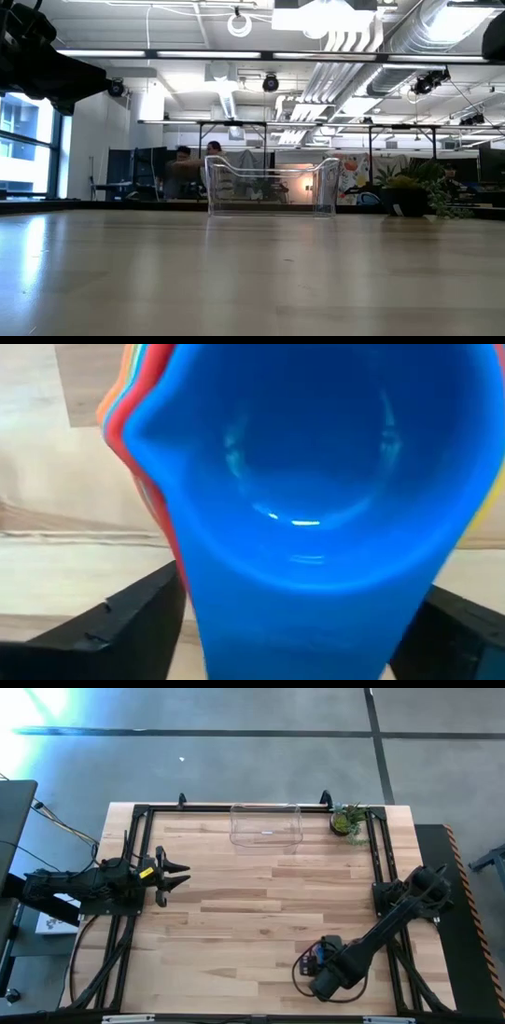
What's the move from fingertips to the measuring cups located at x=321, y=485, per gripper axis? The fingertips need to go 0.9 centimetres right, 3.4 centimetres up and 1.6 centimetres back.
